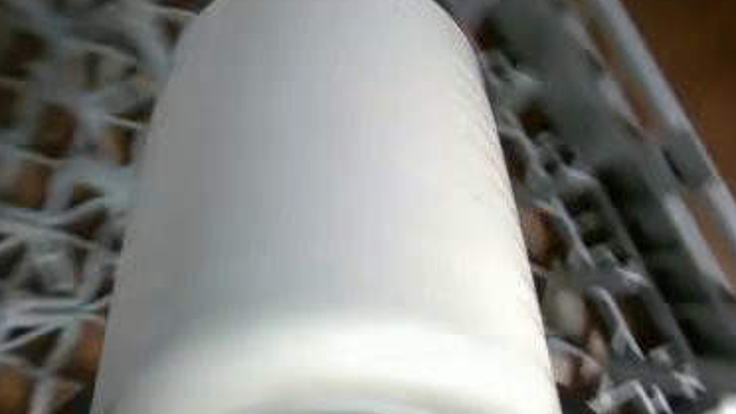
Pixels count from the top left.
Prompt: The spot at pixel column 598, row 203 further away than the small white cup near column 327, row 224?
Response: Yes

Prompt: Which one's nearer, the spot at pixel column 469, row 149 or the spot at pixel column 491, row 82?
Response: spot at pixel column 469, row 149

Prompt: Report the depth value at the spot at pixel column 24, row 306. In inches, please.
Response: 14.1

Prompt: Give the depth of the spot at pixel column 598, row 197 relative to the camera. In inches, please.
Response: 15.7

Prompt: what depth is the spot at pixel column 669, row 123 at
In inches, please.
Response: 12.7

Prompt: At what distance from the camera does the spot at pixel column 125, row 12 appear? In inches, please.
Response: 15.3

